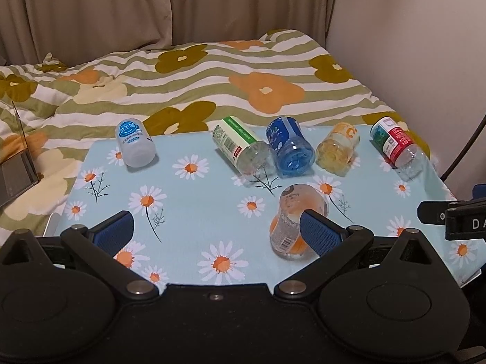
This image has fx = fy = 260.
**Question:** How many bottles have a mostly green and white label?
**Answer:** One

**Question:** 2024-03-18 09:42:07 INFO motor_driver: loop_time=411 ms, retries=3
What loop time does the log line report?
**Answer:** 411 ms

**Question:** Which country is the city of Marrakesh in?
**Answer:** Marrakesh is in Morocco.

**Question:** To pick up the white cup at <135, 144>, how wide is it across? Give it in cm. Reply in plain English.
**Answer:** That'd be about 5.6cm.

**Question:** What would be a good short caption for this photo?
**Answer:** Gripper reaching toward bottles on a daisy-print table

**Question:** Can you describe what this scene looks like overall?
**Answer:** Several plastic bottles lie or stand on a pale blue surface printed with daisies. Behind it is a bed covered in a striped, floral spread, with brown curtains at the back. A black gripper with blue pads reaches in from the bottom.

